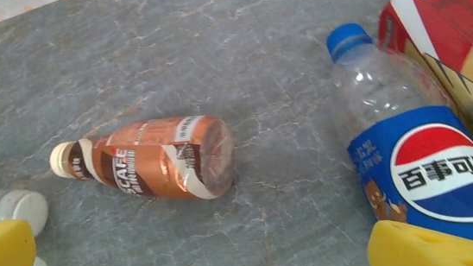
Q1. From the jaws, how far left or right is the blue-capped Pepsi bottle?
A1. right 11.3 cm

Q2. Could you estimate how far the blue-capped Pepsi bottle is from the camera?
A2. approximately 18.1 cm

